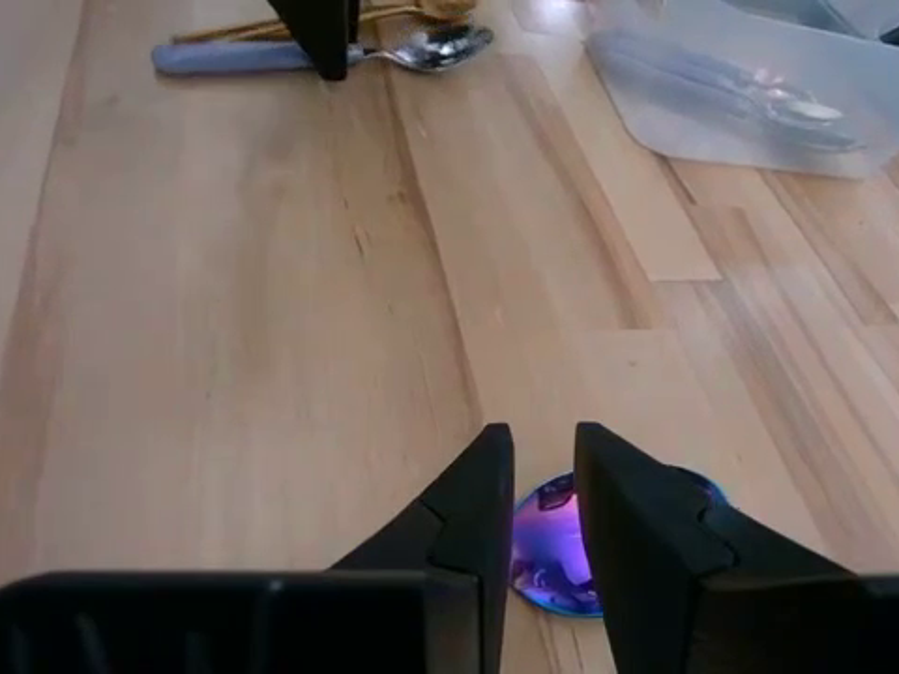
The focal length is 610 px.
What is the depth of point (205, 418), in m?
0.178
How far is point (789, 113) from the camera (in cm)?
31.9
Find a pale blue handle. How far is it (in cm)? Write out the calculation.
Position in the image: (208, 57)
Edges: (152, 58), (308, 58)
Span in the image = 308 - 152 = 156 px
Actual span ~ 6.6 cm
Distance from the camera = focal length * actual span / span in the image = 610 * 6.6 / 156 = 25.8 cm
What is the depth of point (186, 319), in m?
0.195
